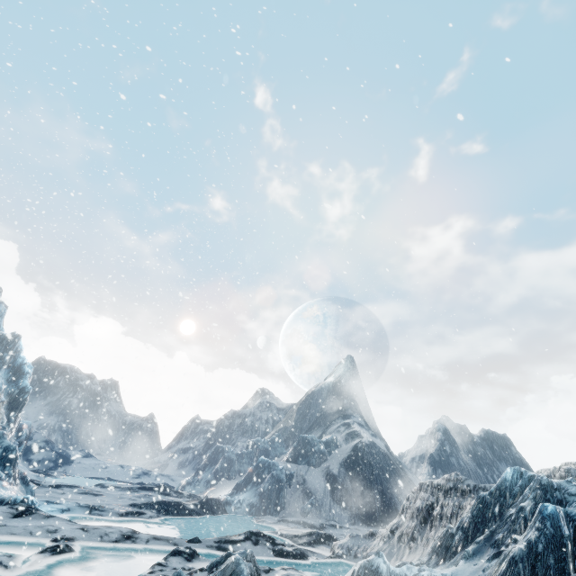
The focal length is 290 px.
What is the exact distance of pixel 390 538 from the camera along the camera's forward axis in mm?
17984

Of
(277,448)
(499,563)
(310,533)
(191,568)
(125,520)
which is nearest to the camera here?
(499,563)

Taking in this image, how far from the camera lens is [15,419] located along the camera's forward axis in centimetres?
3388

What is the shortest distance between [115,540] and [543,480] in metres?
19.8

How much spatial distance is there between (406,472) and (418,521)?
113 ft

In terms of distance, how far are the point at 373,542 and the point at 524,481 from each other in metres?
10.4

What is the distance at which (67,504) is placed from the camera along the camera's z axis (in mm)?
20188

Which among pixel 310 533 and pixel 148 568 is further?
pixel 310 533

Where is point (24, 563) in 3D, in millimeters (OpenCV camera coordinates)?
(-9212, 9653, 10078)

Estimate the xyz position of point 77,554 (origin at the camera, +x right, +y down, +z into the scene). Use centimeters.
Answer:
(-847, 1075, 1160)

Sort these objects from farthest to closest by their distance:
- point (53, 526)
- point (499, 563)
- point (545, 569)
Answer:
1. point (53, 526)
2. point (499, 563)
3. point (545, 569)

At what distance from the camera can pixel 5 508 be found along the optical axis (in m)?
14.6

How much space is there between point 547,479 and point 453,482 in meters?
7.08

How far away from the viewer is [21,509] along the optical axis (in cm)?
1470

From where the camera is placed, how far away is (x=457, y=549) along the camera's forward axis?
1227cm

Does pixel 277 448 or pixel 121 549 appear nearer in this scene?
pixel 121 549

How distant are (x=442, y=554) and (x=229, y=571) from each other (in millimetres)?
9585

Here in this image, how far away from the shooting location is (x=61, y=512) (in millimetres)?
18562

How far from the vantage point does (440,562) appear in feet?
40.1

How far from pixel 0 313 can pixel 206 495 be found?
36.3 metres

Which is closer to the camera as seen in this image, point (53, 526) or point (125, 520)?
point (53, 526)

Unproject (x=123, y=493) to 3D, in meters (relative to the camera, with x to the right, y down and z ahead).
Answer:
(-17.87, 22.37, 31.33)

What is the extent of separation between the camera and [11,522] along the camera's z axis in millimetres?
13414
